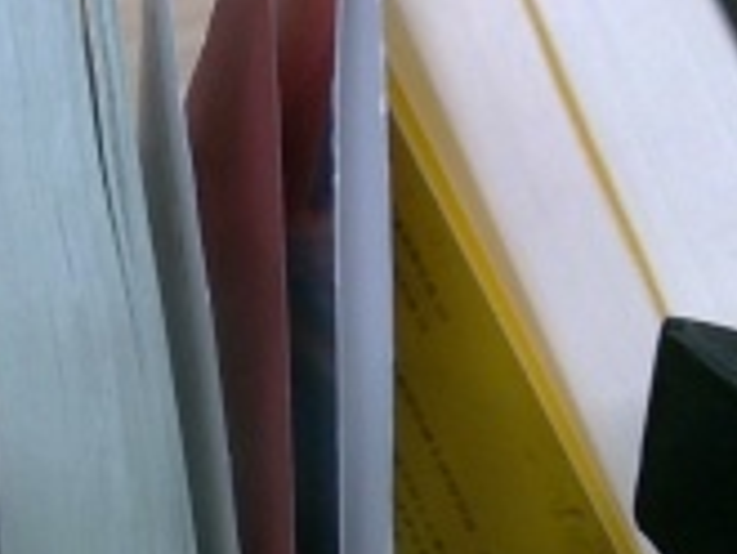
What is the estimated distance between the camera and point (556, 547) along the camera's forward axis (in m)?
0.129

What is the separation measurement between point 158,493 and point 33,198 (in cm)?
3.2

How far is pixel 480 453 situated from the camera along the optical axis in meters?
0.136

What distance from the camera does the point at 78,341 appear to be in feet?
0.296

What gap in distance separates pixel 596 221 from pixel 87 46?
0.240 ft

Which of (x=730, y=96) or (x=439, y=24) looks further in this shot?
(x=730, y=96)

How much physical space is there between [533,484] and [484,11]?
0.067 metres

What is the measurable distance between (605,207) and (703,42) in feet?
0.145

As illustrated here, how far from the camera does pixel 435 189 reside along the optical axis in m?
0.129

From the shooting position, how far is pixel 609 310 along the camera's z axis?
0.134m

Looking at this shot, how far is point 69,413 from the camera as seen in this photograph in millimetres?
87

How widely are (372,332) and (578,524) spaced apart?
4.0cm

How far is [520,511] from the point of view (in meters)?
0.133

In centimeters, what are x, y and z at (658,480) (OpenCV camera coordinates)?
(2.8, 2.0, 9.9)

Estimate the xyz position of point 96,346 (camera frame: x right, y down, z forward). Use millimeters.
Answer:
(-26, 7, 90)

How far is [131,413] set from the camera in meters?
0.089

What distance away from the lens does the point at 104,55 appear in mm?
100

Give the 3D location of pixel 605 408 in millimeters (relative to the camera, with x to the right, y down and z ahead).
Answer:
(29, 17, 128)

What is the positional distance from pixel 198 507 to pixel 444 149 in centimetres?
6.3
